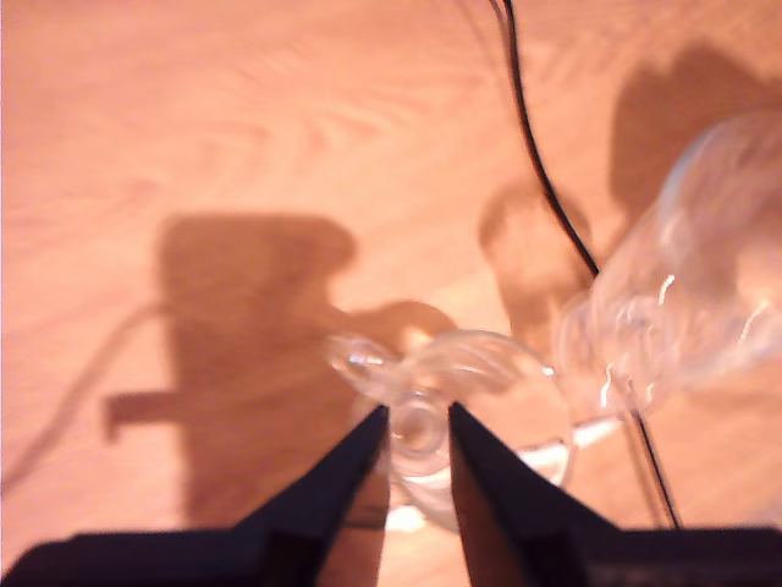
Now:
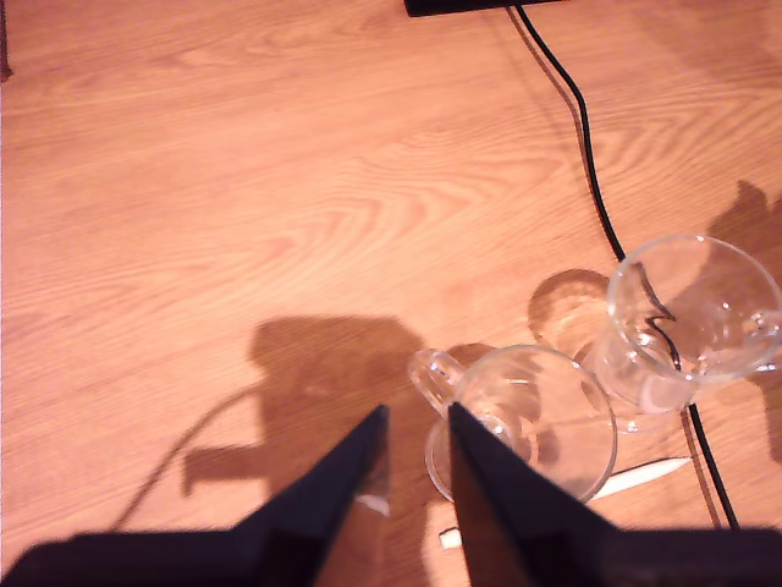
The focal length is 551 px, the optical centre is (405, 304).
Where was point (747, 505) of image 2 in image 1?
[673, 458]
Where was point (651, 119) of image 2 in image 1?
[584, 26]
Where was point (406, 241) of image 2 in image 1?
[303, 180]
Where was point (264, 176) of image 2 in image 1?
[108, 94]
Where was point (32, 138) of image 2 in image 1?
out of view
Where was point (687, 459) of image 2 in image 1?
[616, 416]
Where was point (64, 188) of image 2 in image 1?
out of view
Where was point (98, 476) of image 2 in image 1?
out of view
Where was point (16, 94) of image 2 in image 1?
out of view
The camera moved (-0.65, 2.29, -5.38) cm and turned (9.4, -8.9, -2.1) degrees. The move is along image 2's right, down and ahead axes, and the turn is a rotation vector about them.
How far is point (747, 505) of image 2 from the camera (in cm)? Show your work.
Same point in image 1: (673, 458)
Lens distortion: small
Corrected for the turn = (673, 458) rotated by (-9.4, 8.9, 2.1) degrees = (804, 596)
Shift in y = 596 - 505 = 91 px
Pixels from centre = 596 - 304 = 292 px
Depth = (focal length · move down - pixels from centre · move ahead) / shift = (551 · 2.29 - 292 · (-5.38)) / 91 = (1261.79 - (-1570.96)) / 91 = 2832.75 / 91 = 31.1 cm
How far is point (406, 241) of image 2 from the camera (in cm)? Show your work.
Same point in image 1: (303, 180)
Lens distortion: small
Corrected for the turn = (303, 180) rotated by (-9.4, 8.9, 2.1) degrees = (394, 272)
Shift in y = 272 - 241 = 31 px
Pixels from centre = 272 - 304 = -32 px
Depth = (focal length · move down - pixels from centre · move ahead) / shift = (551 · 2.29 - (-32) · (-5.38)) / 31 = (1261.79 - 172.16) / 31 = 1089.63 / 31 = 35.1 cm
